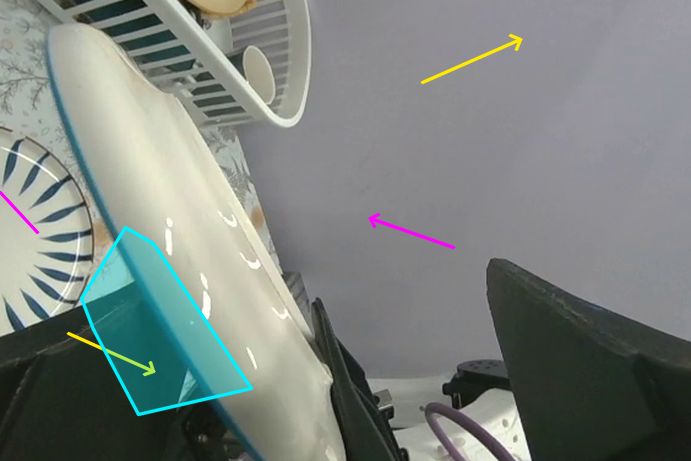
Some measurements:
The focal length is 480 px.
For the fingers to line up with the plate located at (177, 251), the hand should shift 37 millimetres to the left.
